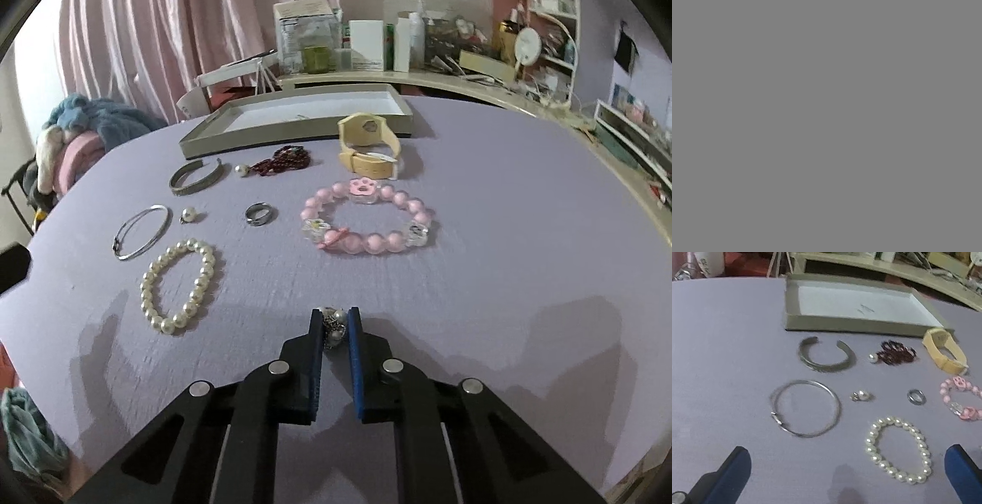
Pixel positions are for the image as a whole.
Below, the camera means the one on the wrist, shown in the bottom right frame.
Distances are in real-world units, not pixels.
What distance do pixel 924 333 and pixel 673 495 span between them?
39.4 centimetres

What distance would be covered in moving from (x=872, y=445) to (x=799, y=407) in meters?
0.080

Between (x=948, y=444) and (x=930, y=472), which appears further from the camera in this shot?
(x=948, y=444)

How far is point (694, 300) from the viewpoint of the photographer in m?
0.377

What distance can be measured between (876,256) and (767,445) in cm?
93.2

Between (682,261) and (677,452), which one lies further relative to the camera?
(682,261)

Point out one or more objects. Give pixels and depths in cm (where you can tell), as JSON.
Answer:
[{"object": "ring", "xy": [917, 402]}, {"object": "silver cuff", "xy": [826, 368], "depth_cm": 27.6}, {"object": "thin bangle", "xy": [808, 435]}, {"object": "cluttered desk", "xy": [888, 267], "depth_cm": 81.1}, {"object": "pearl earring", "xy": [861, 396], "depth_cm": 24.7}, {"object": "pink bead bracelet", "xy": [966, 413]}]

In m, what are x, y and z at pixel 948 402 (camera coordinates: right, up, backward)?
(0.149, -0.030, -0.260)

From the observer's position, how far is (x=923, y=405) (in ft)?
0.847

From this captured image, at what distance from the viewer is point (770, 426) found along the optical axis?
0.691ft

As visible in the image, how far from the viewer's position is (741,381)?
247mm

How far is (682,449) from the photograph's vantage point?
0.576 ft

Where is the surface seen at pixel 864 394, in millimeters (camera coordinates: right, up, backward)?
(40, -18, -250)

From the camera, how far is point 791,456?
0.191m

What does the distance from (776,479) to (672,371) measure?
18.7 centimetres

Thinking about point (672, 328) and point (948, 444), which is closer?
point (948, 444)

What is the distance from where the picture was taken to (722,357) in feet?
0.894

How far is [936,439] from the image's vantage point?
0.732ft
